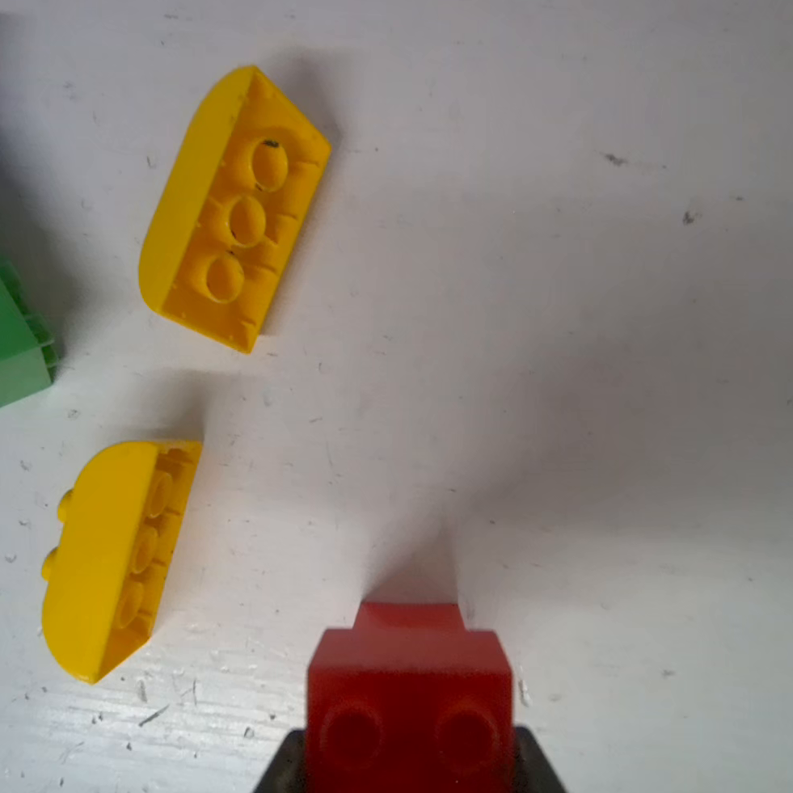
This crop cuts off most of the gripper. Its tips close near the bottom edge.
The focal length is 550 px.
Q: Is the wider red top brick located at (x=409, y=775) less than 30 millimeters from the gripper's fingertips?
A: yes
